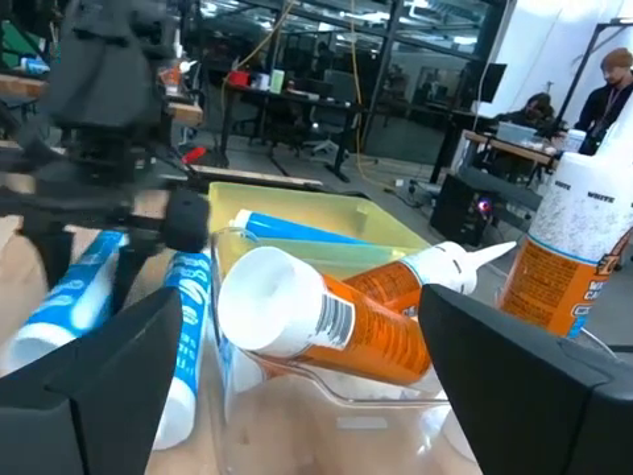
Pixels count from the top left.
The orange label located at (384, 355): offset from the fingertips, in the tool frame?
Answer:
right: 5.0 centimetres, then down: 8.5 centimetres, then forward: 9.4 centimetres
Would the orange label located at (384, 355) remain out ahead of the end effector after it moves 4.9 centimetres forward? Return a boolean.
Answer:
true
